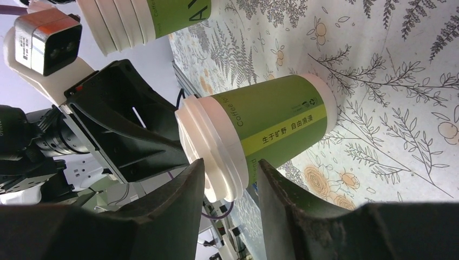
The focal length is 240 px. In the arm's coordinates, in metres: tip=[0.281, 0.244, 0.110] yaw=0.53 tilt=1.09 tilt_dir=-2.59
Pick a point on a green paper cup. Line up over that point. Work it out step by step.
Green paper cup: pixel (262, 121)
Spot straight below the gripper: (230, 161)
Gap right in the image ≈ -0.015 m (as if seen from straight overhead; perspective puts the point's pixel right of the landing spot)
Gap up in the image ≈ 0.006 m
Image right, in the arm's axes = (cos(yaw), sin(yaw)) = (cos(0.53), sin(0.53)) = (0.863, 0.506)
Image up, in the arm's axes = (-sin(yaw), cos(yaw)) = (-0.506, 0.863)
Move = gap right × image right + gap up × image up = -0.015 × (0.863, 0.506) + 0.006 × (-0.506, 0.863) = (-0.016, -0.002) m
New position = tip + move = (0.281, 0.244) + (-0.016, -0.002) = (0.265, 0.242) m
Length of the move = √((-0.016)² + (-0.002)²) = 0.016 m
Lined up before moving (within 0.02 m)? 0.016 < 0.02, so yes
